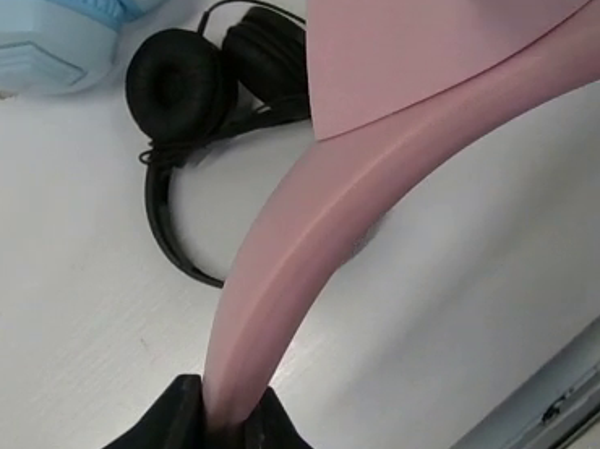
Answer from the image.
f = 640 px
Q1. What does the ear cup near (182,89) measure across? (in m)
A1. 0.067 m

